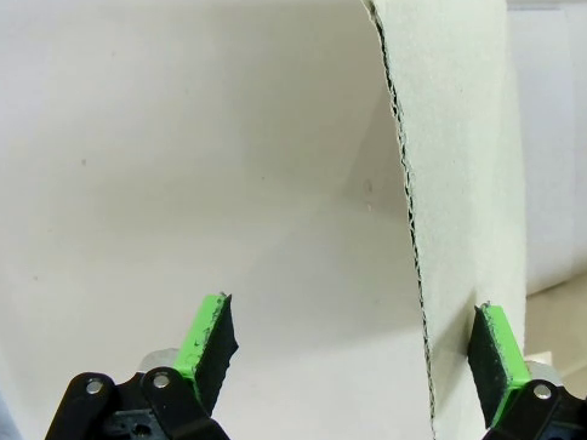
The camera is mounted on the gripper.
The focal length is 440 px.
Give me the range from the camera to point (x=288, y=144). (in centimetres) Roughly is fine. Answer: I'd estimate 28 cm.
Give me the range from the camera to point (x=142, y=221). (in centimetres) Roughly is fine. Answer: I'd estimate 29 cm.
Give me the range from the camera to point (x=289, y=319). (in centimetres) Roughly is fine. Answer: I'd estimate 32 cm.
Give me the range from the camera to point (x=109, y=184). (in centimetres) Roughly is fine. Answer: I'd estimate 27 cm.
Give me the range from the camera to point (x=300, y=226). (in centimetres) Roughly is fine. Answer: I'd estimate 30 cm.
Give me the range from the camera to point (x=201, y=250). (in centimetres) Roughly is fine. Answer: I'd estimate 30 cm.
